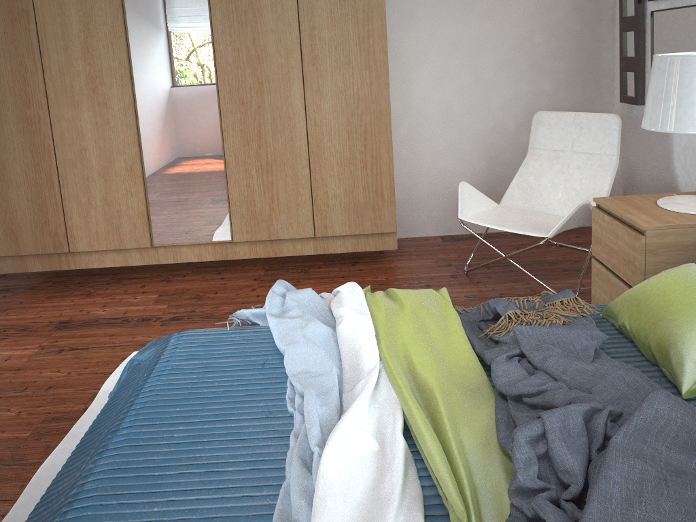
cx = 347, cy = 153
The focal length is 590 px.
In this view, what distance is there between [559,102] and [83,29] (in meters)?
2.73

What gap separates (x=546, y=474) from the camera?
3.41ft

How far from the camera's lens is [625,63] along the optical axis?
3393 mm

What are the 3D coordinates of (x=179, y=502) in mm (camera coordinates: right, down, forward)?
(-343, 710, 1205)

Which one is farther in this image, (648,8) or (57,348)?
(648,8)

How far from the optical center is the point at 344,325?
1768 millimetres

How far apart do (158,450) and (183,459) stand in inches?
3.2

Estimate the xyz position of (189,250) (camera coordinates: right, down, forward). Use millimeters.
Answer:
(-857, 526, 3215)

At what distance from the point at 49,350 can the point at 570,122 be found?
9.03ft

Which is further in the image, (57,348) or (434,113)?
(434,113)

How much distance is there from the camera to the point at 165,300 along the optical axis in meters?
3.03

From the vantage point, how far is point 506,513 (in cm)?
103

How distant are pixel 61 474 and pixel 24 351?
134 centimetres

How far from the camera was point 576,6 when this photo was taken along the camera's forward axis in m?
3.57

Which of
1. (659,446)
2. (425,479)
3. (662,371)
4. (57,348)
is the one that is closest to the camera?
(659,446)

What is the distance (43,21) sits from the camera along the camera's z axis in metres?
2.98

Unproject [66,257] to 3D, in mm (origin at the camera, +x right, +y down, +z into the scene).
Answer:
(-1525, 567, 3219)

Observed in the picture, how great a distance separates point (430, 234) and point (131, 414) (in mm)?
2509

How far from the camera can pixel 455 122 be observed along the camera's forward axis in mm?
3675

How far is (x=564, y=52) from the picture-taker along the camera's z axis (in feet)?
11.8

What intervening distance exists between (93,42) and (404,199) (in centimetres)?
200

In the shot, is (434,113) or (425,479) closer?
(425,479)

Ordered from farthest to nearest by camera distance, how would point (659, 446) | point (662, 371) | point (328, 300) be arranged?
point (328, 300) > point (662, 371) > point (659, 446)
